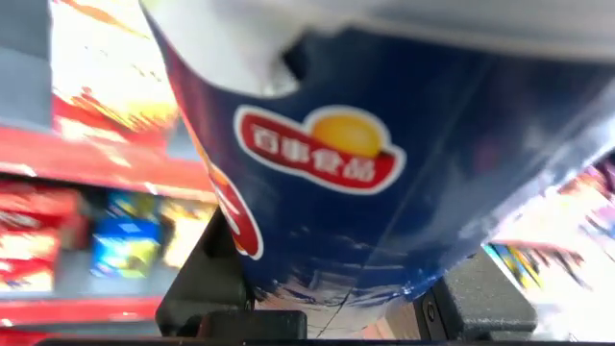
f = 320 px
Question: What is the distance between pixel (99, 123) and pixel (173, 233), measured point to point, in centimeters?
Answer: 35.9cm

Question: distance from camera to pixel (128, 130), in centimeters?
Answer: 32.2cm

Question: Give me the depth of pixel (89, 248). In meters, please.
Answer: 0.626m

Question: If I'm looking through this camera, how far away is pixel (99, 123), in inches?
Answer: 12.2in

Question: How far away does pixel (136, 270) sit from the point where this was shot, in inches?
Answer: 24.5in

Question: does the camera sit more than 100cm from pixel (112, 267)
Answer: No

